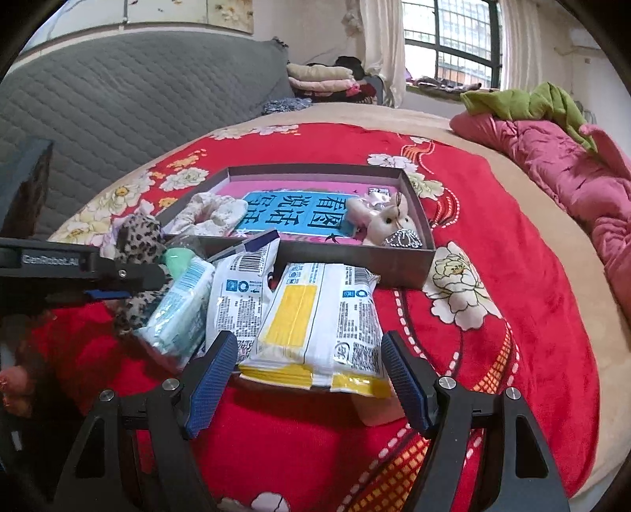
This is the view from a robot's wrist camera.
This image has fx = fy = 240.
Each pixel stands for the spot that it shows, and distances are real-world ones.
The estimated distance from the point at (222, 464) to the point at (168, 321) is 9 cm.
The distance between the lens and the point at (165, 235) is 22 cm.
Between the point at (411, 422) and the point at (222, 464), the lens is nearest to the point at (411, 422).
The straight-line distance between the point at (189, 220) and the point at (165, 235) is 5 cm.
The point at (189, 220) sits 26 cm from the camera.
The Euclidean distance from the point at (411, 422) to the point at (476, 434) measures 8 cm.
